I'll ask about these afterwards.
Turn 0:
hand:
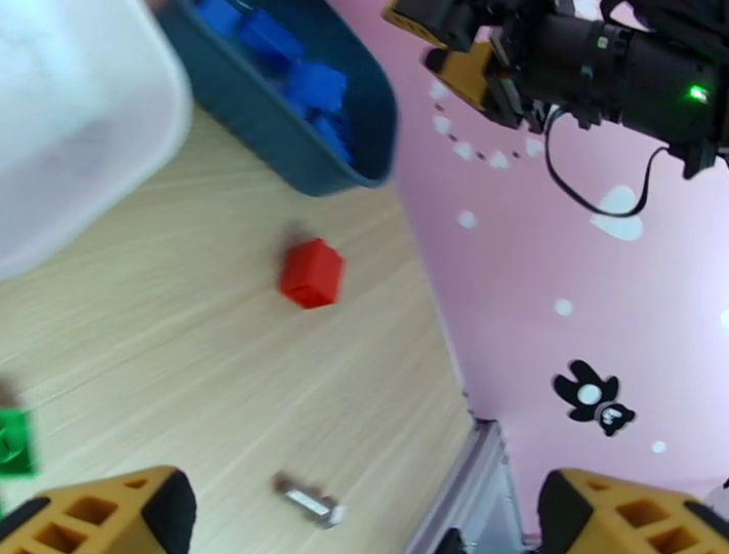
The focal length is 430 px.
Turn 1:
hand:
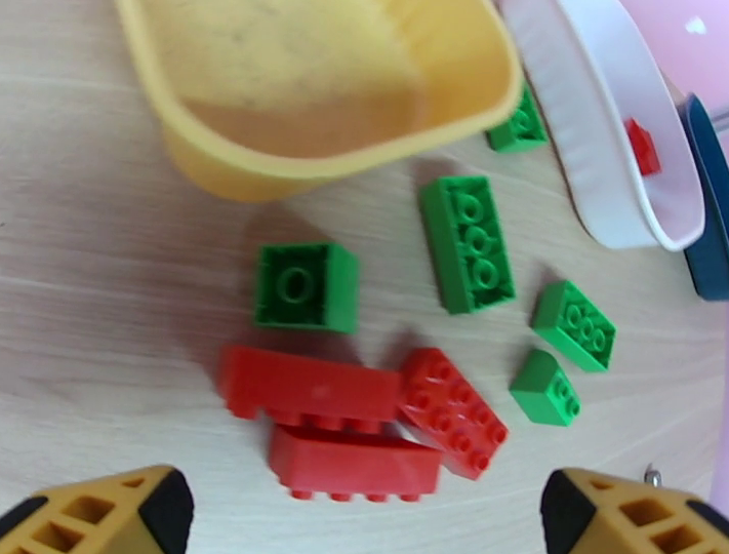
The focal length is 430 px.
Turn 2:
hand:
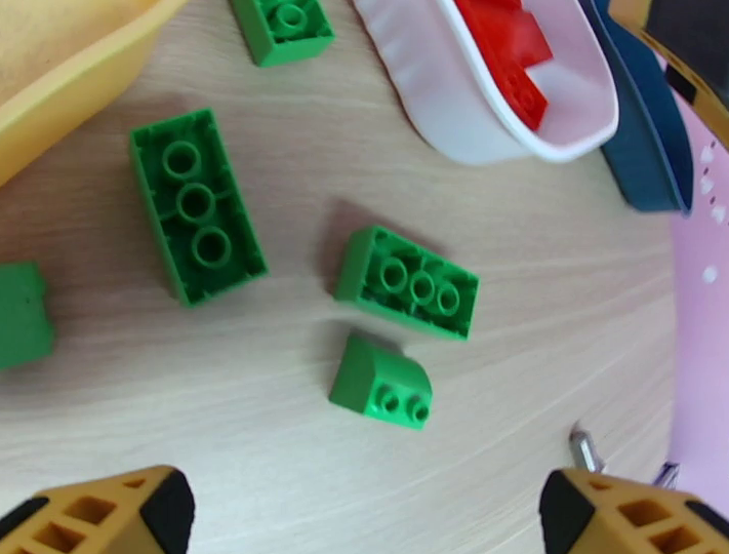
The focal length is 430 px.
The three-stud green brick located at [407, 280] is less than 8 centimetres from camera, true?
no
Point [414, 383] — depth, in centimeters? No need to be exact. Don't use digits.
seventeen centimetres
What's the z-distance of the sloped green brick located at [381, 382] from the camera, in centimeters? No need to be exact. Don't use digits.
sixteen centimetres
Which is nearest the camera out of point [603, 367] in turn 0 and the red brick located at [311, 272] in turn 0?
the red brick located at [311, 272] in turn 0
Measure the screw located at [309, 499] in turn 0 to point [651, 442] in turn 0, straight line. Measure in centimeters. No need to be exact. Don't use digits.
fifty-four centimetres
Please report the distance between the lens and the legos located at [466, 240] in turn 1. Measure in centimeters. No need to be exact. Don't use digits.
twenty centimetres
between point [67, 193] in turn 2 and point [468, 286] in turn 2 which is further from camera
point [468, 286] in turn 2
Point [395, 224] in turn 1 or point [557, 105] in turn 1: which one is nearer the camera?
point [395, 224] in turn 1
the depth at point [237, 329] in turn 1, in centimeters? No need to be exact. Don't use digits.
seventeen centimetres
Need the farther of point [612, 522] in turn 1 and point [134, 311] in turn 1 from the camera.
point [134, 311] in turn 1
